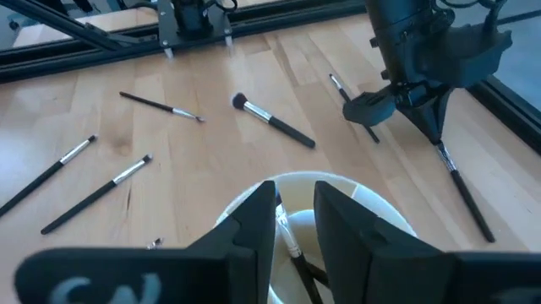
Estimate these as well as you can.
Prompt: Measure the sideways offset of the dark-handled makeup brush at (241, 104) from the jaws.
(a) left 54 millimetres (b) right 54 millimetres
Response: a

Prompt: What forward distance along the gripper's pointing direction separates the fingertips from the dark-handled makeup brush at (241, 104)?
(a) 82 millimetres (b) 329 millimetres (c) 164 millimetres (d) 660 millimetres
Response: b

